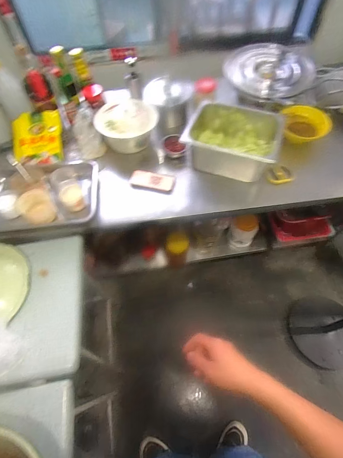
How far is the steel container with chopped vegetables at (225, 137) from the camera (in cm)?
93.3
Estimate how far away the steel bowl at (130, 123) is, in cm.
100.8
